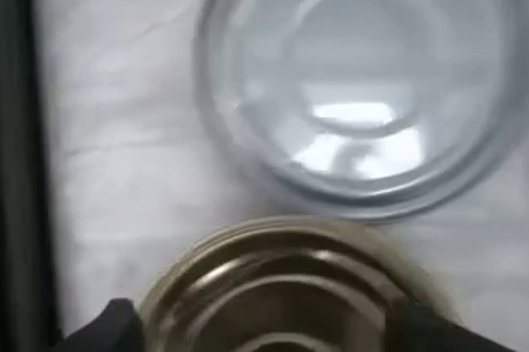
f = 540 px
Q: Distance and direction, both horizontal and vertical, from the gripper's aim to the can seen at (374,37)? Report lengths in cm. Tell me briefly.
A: Shift 4.0 centimetres right and 5.7 centimetres up.
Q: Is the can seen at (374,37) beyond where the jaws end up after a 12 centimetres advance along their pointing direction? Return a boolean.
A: false
